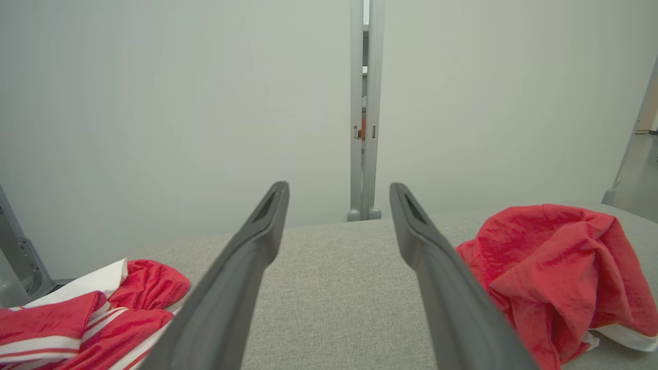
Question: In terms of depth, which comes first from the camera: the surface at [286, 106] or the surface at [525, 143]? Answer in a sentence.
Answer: That would be the surface at [286, 106].

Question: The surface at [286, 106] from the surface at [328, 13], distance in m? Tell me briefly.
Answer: roughly 0.242 metres

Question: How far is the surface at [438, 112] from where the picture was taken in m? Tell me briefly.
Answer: Depth: 0.703 metres.

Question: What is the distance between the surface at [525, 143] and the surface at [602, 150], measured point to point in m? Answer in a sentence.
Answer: That's roughly 0.334 metres.

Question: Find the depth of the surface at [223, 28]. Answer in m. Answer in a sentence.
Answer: It's roughly 0.572 metres from the lens.

